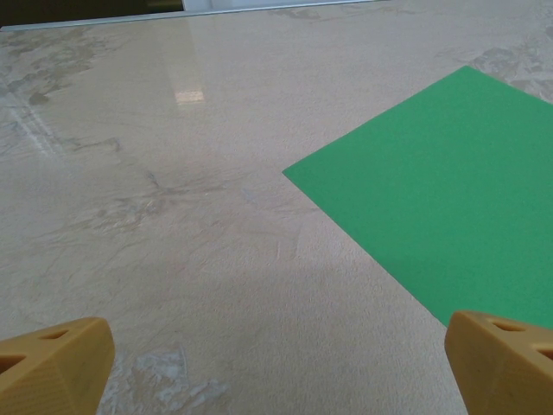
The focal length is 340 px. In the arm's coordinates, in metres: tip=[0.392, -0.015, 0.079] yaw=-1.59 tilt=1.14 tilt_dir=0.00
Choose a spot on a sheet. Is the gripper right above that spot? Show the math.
Sheet: pixel (441, 199)
Spot straight below the gripper: (280, 380)
Error right in the image ~ 0.095 m
Error up in the image ~ 0.096 m
Image right, in the arm's axes = (cos(yaw), sin(yaw)) = (cos(-1.59), sin(-1.59)) = (-0.019, -1.000)
Image up, in the arm's axes = (-sin(yaw), cos(yaw)) = (1.000, -0.019)
Move = error right * image right + error up * image up = 0.095 * (-0.019, -1.000) + 0.096 * (1.000, -0.019) = (0.094, -0.097) m
Target = tip + move = (0.392, -0.015) + (0.094, -0.097) = (0.486, -0.112) m
Distance to move = sqrt(0.094**2 + (-0.097)**2) = 0.135 m
Lined up (within 0.02 m)? 0.135 >= 0.02, so no
